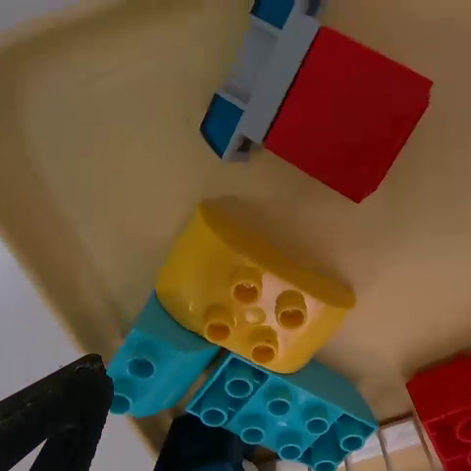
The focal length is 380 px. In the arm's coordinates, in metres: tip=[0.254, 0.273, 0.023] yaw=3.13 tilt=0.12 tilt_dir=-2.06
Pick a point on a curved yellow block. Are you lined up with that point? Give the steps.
Curved yellow block: at (248, 300)
Spot straight below the gripper: (287, 317)
Error right in the image ≈ -0.012 m
Error up in the image ≈ 0.006 m
Image right, in the arm's axes = (cos(yaw), sin(yaw)) = (cos(3.13), sin(3.13)) = (-1.000, 0.012)
Image up, in the arm's axes = (-sin(yaw), cos(yaw)) = (-0.012, -1.000)
Move = error right × image right + error up × image up = -0.012 × (-1.000, 0.012) + 0.006 × (-0.012, -1.000) = (0.012, -0.006) m
Goal = tip + move = (0.254, 0.273) + (0.012, -0.006) = (0.266, 0.267) m
Length of the move = √(0.012² + (-0.006)²) = 0.013 m
Lined up (within 0.02 m)? 0.013 < 0.02, so yes
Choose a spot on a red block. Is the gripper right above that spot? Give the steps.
Red block: at (349, 113)
Spot straight below the gripper: (287, 317)
Error right in the image ≈ 0.015 m
Error up in the image ≈ 0.061 m
Image right, in the arm's axes = (cos(yaw), sin(yaw)) = (cos(3.13), sin(3.13)) = (-1.000, 0.012)
Image up, in the arm's axes = (-sin(yaw), cos(yaw)) = (-0.012, -1.000)
Move = error right × image right + error up × image up = 0.015 × (-1.000, 0.012) + 0.061 × (-0.012, -1.000) = (-0.016, -0.061) m
Goal = tip + move = (0.254, 0.273) + (-0.016, -0.061) = (0.238, 0.212) m
Length of the move = √((-0.016)² + (-0.061)²) = 0.063 m
Lined up (within 0.02 m)? 0.063 ≥ 0.02, so no
